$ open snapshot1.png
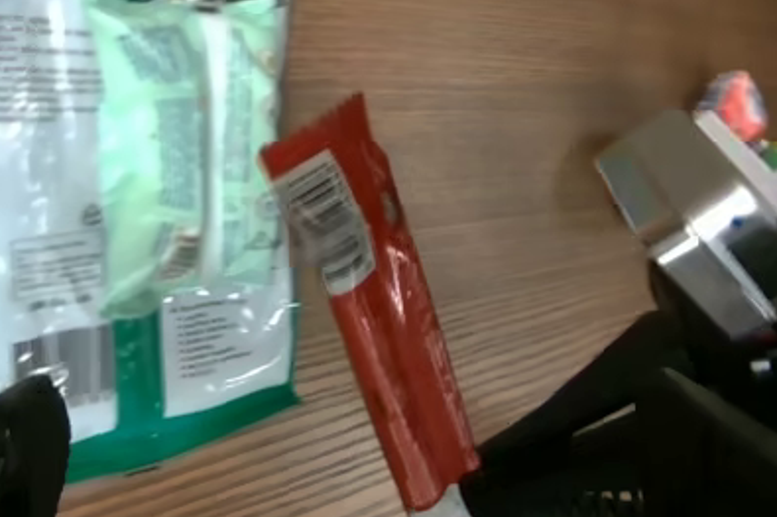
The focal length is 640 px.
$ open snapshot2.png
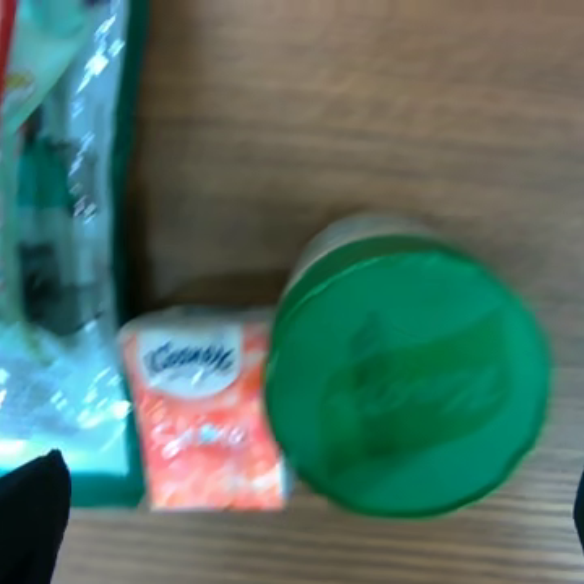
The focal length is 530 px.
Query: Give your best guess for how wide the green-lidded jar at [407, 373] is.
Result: 2.6 inches or so.
